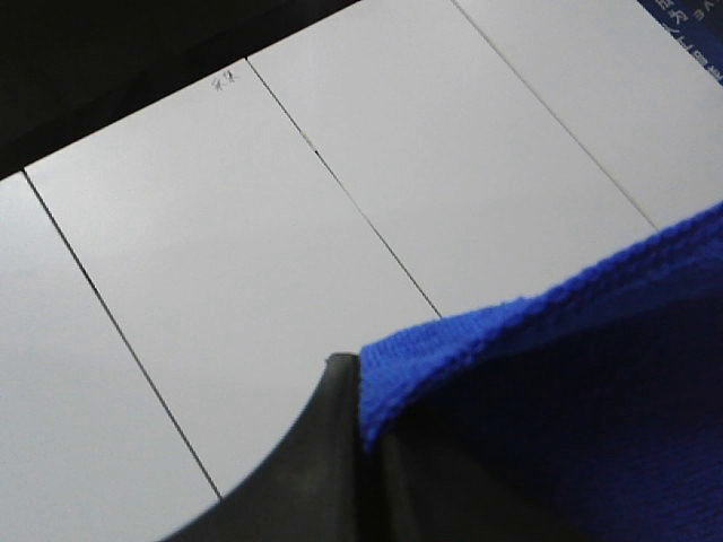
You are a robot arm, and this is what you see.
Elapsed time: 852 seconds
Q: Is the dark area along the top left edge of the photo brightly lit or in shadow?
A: in deep shadow
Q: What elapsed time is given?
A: 852 seconds
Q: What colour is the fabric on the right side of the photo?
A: bright blue
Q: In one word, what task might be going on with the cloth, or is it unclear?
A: Unclear
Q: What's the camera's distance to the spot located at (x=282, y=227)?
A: approximately 86.5 cm
